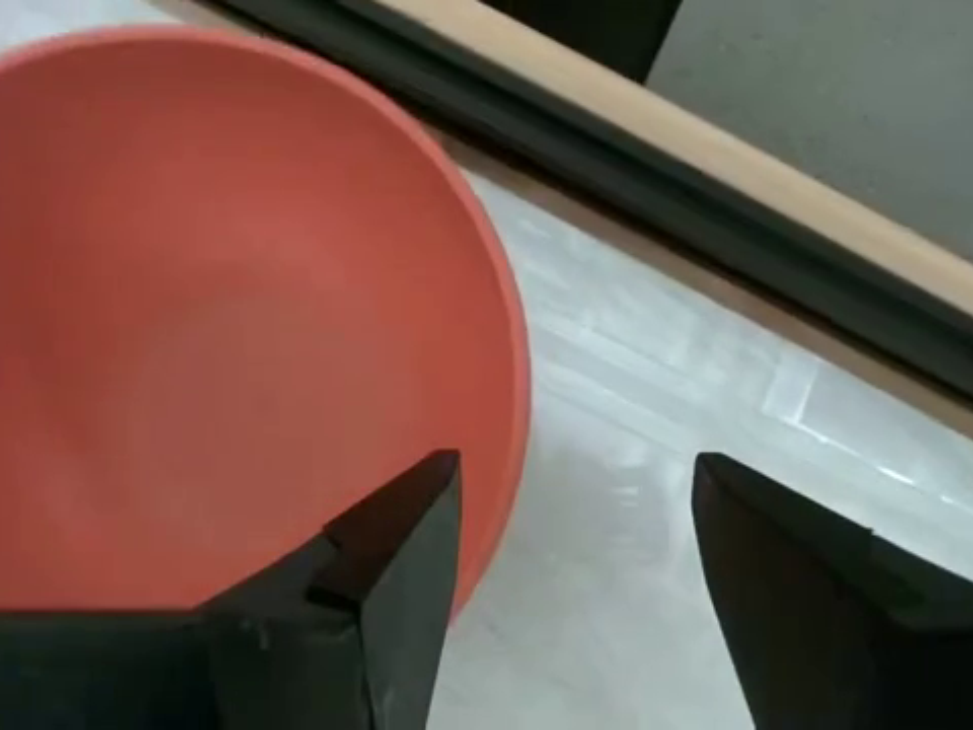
Q: Q: in the gripper's frame, how should the end effector translate to align with the red bowl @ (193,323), in mm?
A: 104 mm left / 1 mm up
Q: What's the remaining forward stroke to the red bowl, in mm?
A: Approximately 88 mm
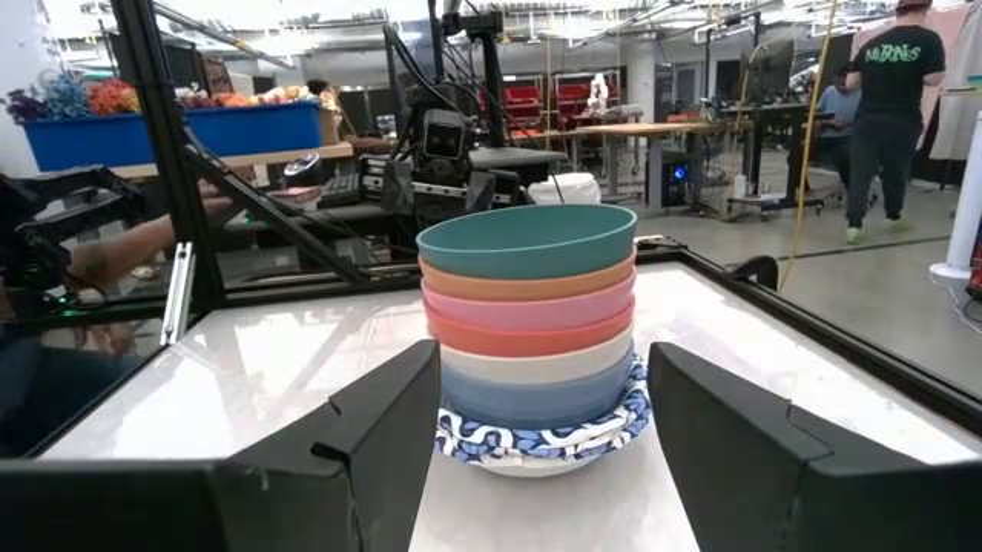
Q: What's the remaining forward stroke to the blue-patterned bowl @ (519,453), in mm?
A: Approximately 149 mm
